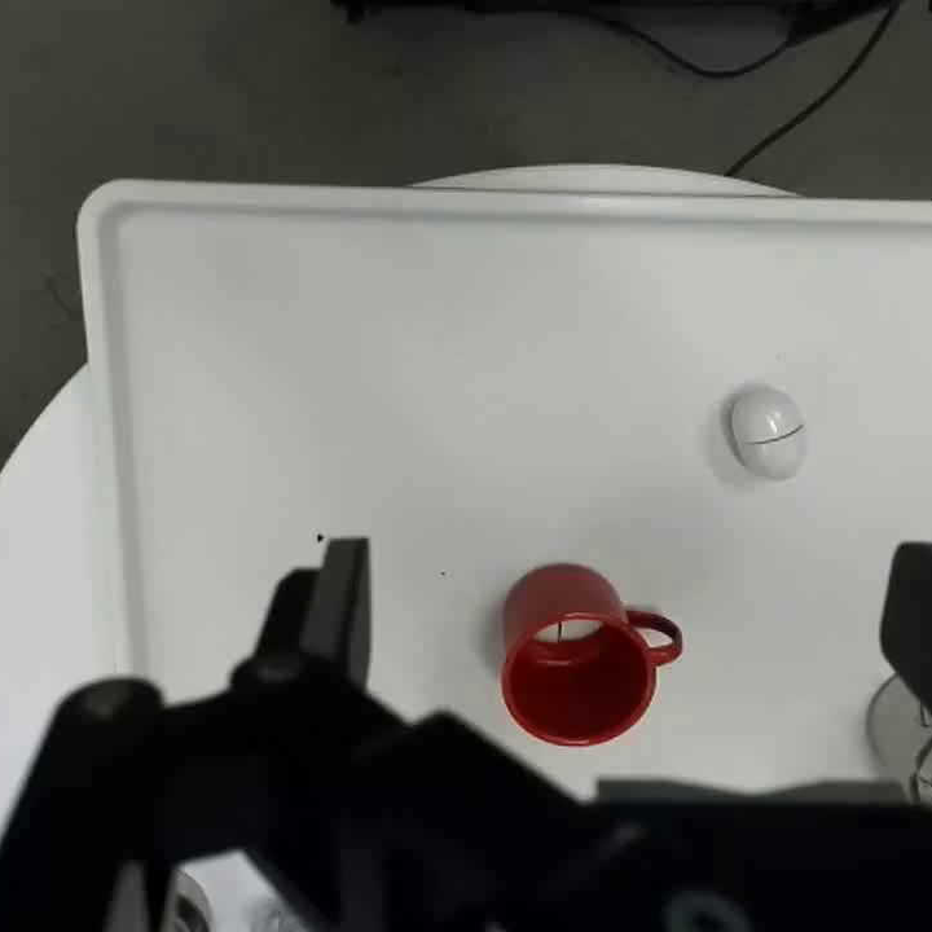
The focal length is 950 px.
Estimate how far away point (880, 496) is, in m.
0.611
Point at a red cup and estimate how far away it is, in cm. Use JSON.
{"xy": [568, 597], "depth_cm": 60.2}
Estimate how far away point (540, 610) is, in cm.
59.9
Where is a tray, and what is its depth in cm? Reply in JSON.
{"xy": [632, 565], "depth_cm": 62.9}
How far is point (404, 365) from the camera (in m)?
0.593
